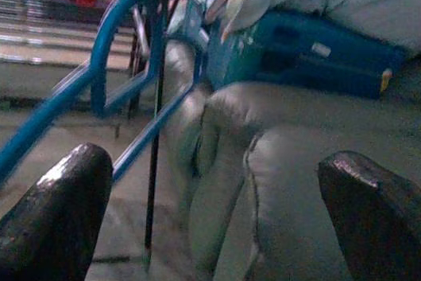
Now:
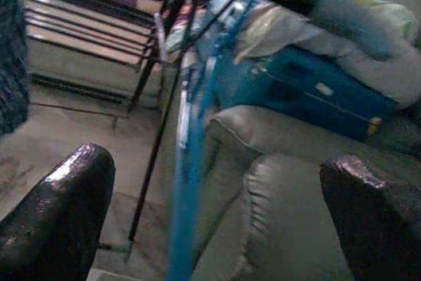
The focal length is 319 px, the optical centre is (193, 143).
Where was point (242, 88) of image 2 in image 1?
[232, 65]
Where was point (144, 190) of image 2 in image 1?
[152, 191]
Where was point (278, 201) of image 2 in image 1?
[283, 176]
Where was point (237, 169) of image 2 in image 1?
[240, 152]
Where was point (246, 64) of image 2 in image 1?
[232, 40]
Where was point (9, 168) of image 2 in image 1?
[16, 194]
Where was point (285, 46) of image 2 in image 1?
[268, 10]
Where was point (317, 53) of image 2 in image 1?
[304, 11]
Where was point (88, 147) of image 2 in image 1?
on the gripper
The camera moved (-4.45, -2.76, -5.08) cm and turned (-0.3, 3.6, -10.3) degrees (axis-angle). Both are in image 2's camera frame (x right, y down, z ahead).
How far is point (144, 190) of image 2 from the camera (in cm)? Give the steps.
In image 1: (152, 191)
Lens distortion: small
Without the rotation = (152, 191) rotated by (0.3, -3.6, 10.3) degrees = (124, 180)
Shift in x = 124 - 144 = -20 px
Pixels from centre = 124 - 193 = -69 px
Depth = (focal length · move right - pixels from centre · move ahead) / shift = (319 · (-4.45) - (-69) · (-5.08)) / (-20) = (-1419.55 - 350.52) / (-20) = -1770.07 / (-20) = 88.5 cm
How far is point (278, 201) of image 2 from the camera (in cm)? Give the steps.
In image 1: (283, 176)
Lens distortion: small
Without the rotation = (283, 176) rotated by (0.3, -3.6, 10.3) degrees = (255, 187)
Shift in x = 255 - 278 = -23 px
Pixels from centre = 255 - 193 = 62 px
Depth = (focal length · move right - pixels from centre · move ahead) / shift = (319 · (-4.45) - 62 · (-5.08)) / (-23) = (-1419.55 - (-314.96)) / (-23) = -1104.59 / (-23) = 48.0 cm
